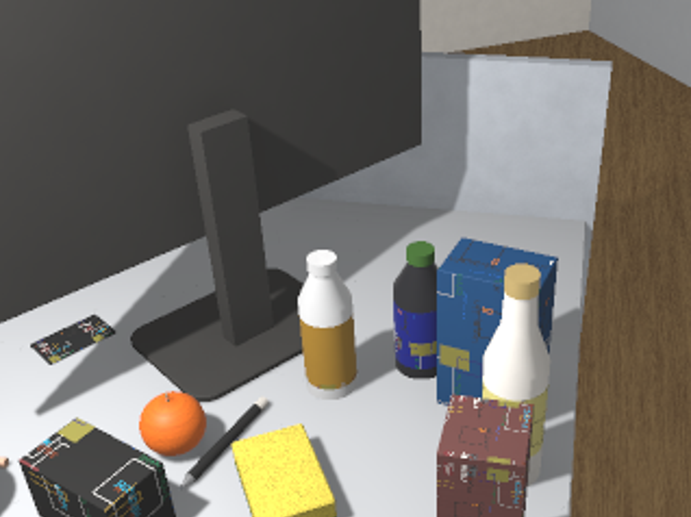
the spot at (90, 394) camera range (millimetres):
1000
estimated depth of the marker seen at (224, 442) (millimetres):
907
the box seen at (98, 489)–the monitor seen at (133, 74) distance (millimetres):
379
depth of the box seen at (98, 489) (millimetres):
777
spatial distance the marker seen at (224, 442) to the spot at (105, 405) (millimetres):
160
